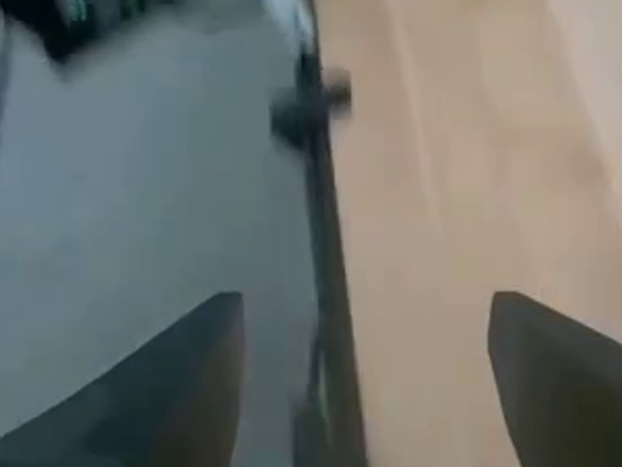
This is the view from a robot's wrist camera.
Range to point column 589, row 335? Somewhere near 3.5 in.
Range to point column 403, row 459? Somewhere near 13.4 in.
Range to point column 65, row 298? Somewhere near 68.5 in.
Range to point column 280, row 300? Somewhere near 16.2 in.
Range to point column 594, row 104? Somewhere near 13.5 in.
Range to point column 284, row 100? Somewhere near 17.9 in.
